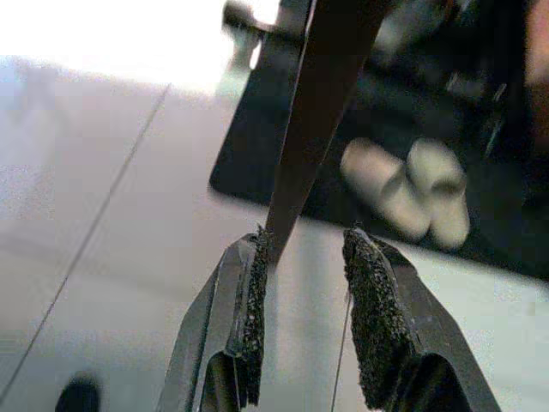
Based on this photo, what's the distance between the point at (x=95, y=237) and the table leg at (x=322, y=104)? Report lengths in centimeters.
roughly 69.2 cm

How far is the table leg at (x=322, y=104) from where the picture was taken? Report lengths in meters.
roughly 0.235 m

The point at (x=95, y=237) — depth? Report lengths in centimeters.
roughly 76.4 cm

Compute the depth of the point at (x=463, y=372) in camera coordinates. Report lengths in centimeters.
roughly 6.4 cm

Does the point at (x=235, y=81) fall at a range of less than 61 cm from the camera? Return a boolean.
false

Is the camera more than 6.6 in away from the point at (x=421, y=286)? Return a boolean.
false

